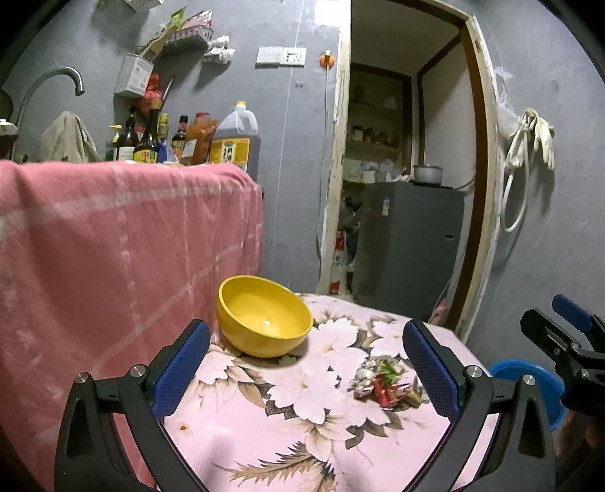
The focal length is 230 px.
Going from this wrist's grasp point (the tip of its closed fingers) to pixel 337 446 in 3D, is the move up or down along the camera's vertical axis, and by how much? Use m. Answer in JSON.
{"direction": "down", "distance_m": 0.154}

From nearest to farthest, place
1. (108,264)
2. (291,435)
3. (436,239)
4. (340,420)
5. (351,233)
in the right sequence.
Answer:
(108,264)
(291,435)
(340,420)
(436,239)
(351,233)

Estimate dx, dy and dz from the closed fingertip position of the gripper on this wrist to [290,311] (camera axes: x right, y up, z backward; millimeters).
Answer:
(-20, -56, -234)

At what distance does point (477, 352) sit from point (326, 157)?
1135 millimetres

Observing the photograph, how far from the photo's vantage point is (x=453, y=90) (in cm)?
106.0

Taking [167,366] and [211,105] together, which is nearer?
[167,366]

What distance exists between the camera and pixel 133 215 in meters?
0.139

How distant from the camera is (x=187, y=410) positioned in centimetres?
17.6

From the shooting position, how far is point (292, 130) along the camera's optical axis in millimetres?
674

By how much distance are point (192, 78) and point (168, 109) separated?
0.151 meters

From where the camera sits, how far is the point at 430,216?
1111 millimetres

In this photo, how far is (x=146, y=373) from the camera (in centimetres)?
6.1

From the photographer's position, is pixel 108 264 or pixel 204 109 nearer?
pixel 108 264

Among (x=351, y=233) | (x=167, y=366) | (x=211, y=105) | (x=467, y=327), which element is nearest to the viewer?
(x=167, y=366)

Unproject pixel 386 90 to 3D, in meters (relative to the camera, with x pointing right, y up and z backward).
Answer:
(0.786, 1.558, -1.696)

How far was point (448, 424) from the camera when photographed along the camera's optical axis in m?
0.188

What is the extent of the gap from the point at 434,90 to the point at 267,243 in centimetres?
182.7

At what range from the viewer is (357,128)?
1831 mm

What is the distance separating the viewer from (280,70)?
61.1 centimetres

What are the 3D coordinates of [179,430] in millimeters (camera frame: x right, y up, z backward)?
(-121, -170, -151)

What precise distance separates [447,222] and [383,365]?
1.164m

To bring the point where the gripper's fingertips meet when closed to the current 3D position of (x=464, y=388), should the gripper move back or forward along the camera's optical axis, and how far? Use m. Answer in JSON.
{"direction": "back", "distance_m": 0.077}

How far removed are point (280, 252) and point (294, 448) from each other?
0.641m

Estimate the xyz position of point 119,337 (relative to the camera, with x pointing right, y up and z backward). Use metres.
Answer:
(-0.139, -0.063, -0.126)

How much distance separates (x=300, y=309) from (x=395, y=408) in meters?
0.207

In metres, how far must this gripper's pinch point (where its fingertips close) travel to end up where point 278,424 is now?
0.153

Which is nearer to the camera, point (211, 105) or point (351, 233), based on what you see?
point (211, 105)
